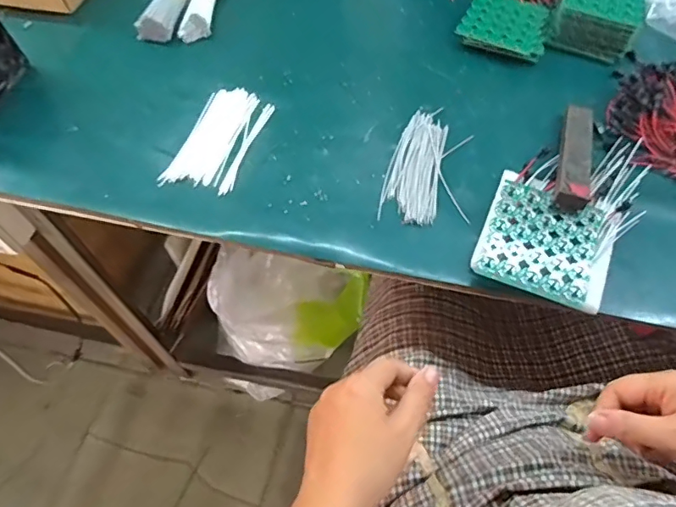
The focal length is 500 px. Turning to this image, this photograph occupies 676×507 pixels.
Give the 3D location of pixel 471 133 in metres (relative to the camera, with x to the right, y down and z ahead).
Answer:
(0.165, -0.148, 0.603)

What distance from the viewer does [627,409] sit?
0.365 m

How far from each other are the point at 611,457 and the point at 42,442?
114.1 cm

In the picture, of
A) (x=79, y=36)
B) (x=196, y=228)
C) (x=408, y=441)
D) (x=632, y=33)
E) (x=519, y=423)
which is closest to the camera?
(x=408, y=441)

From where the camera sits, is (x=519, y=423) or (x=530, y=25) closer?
(x=519, y=423)

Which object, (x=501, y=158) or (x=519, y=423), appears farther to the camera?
(x=501, y=158)

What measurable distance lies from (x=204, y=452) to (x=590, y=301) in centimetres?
91.6

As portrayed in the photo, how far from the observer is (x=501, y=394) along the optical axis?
0.545 meters

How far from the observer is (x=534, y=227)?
0.495m

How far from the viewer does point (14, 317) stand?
1.204 metres

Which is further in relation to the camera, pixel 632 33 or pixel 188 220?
pixel 632 33

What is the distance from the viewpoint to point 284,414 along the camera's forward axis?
1145 mm

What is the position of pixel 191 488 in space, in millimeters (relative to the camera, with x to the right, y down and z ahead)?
(-290, 477, 1080)

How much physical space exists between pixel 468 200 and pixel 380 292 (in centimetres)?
16.4

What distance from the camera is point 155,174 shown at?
58.5 centimetres

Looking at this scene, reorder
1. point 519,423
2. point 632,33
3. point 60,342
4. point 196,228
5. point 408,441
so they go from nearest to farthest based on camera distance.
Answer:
point 408,441 < point 519,423 < point 196,228 < point 632,33 < point 60,342

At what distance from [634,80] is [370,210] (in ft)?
1.279

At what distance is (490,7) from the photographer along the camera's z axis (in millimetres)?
711

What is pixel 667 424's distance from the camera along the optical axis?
33.3 centimetres

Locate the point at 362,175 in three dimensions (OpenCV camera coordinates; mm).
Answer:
(31, -89, 576)

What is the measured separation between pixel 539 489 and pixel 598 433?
0.205 ft

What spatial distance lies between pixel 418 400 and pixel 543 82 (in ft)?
1.717

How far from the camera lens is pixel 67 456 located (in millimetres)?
1127
